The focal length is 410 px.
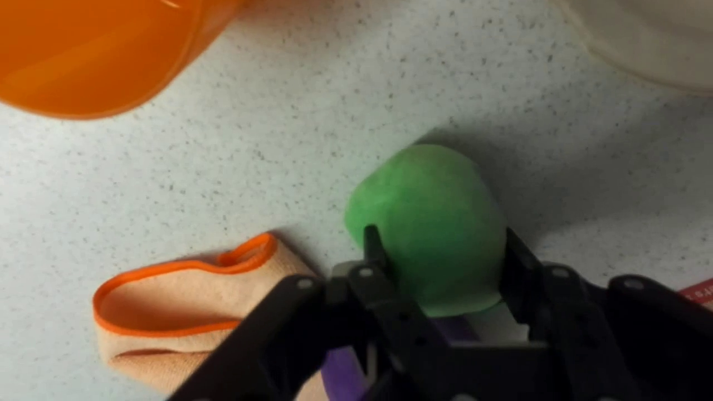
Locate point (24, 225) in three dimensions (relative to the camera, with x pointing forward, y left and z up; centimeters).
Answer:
(21.7, 17.8, -1.2)

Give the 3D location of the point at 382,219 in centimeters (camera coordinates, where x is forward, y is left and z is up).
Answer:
(15.3, -0.9, -0.7)

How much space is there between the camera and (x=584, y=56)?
15.2cm

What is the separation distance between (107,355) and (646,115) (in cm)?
28.5

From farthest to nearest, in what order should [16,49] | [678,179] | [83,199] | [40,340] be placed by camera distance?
[40,340] > [83,199] > [678,179] > [16,49]

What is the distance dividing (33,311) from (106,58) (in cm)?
21.4

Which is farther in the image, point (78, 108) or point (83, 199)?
point (83, 199)

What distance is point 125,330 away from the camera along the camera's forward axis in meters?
0.210

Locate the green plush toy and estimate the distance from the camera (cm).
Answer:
(431,206), 14.4 cm

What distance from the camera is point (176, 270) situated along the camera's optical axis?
0.217 meters

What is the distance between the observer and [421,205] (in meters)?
0.146

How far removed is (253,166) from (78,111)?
0.308 feet

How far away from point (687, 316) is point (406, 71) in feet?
0.386

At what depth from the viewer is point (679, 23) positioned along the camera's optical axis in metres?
0.117

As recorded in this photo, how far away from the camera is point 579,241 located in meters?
0.192

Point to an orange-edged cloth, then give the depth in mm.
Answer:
[178,312], 233 mm

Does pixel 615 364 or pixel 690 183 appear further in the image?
pixel 690 183

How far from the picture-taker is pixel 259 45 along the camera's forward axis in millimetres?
161

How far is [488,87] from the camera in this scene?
160 mm
